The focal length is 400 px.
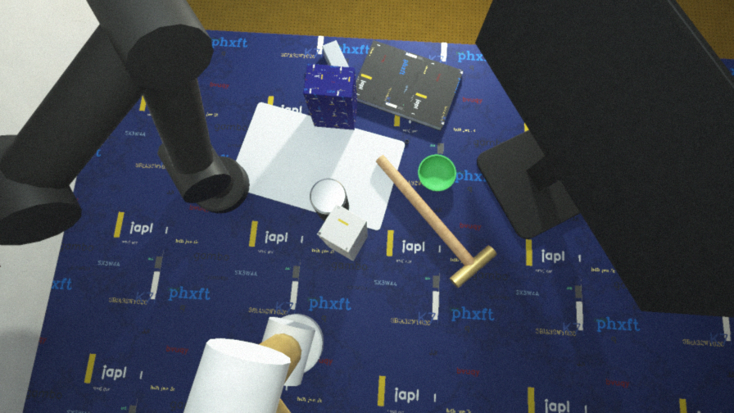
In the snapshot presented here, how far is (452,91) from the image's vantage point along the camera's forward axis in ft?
3.090

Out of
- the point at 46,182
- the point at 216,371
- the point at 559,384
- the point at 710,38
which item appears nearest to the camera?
the point at 216,371

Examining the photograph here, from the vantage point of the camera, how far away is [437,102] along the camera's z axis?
937 millimetres

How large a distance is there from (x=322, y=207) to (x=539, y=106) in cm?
44.7

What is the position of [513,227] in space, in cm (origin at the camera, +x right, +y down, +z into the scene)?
(32.3, 4.6, 88.7)

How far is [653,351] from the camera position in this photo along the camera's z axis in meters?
0.834

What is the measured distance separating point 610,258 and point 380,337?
1.541 ft

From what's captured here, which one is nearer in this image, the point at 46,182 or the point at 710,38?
the point at 46,182

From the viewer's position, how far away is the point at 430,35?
6.055 feet

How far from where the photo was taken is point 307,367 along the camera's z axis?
0.802 metres

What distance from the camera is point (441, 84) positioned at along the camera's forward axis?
946 mm

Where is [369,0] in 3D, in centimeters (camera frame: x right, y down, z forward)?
(1.0, -96.7, 188.8)

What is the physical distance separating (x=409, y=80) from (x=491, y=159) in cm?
26.7

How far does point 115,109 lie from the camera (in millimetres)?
464

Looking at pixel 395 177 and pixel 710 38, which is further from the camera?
pixel 710 38

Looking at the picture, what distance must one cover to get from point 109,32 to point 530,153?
0.814 meters

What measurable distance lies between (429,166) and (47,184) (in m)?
0.687

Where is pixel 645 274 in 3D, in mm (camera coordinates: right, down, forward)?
(465, 113, 672)

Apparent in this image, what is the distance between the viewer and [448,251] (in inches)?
34.72

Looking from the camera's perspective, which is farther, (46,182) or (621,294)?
(621,294)

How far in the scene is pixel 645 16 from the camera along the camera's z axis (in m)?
0.467

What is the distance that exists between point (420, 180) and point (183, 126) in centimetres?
49.6

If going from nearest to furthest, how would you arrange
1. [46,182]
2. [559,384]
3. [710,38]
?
1. [46,182]
2. [559,384]
3. [710,38]
